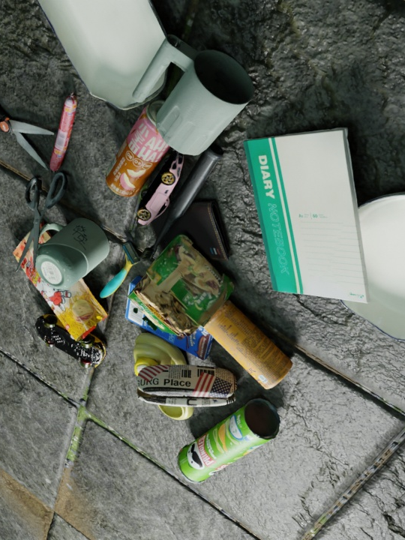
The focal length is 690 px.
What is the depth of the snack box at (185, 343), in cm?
112.8
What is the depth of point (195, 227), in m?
1.003
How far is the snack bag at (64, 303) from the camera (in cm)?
123.1
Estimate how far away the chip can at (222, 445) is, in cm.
118.2
